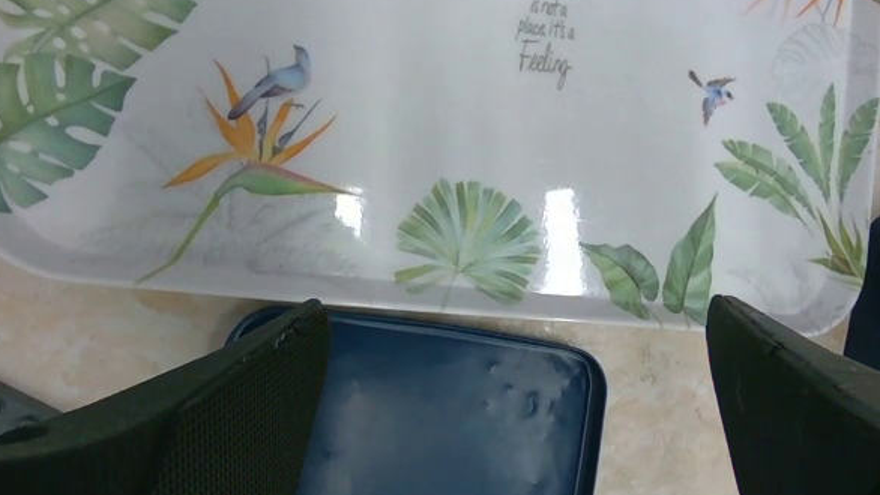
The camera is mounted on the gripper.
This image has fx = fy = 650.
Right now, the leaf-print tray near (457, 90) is 18.9 centimeters from the gripper tips.
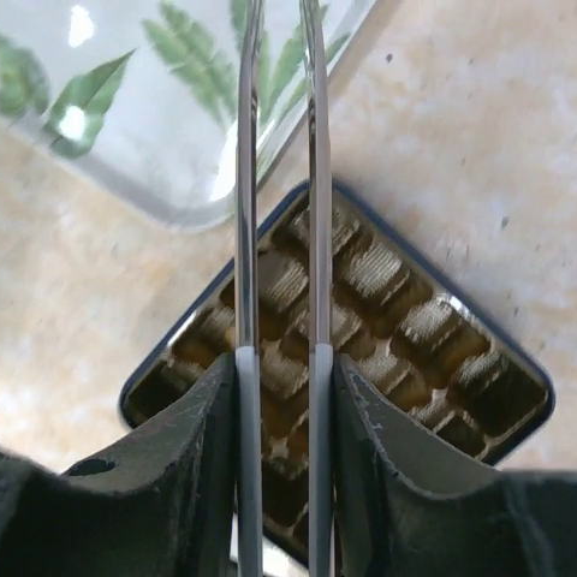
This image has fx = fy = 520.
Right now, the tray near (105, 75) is 23.7 centimeters from the gripper tips.
